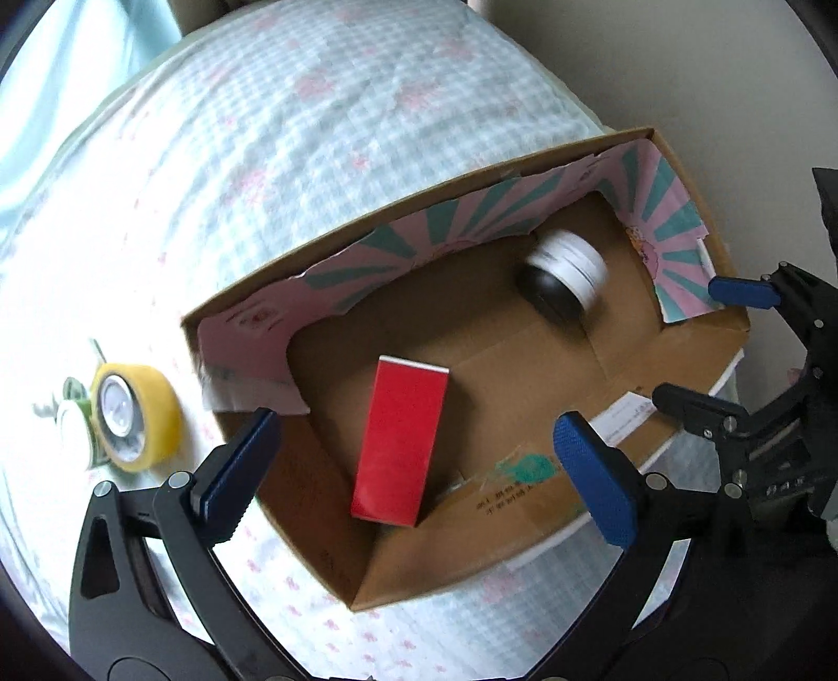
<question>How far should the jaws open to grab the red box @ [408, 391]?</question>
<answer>4.0 cm</answer>
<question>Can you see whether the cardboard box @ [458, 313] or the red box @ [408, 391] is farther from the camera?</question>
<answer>the cardboard box</answer>
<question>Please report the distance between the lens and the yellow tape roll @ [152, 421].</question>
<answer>17.7 cm</answer>
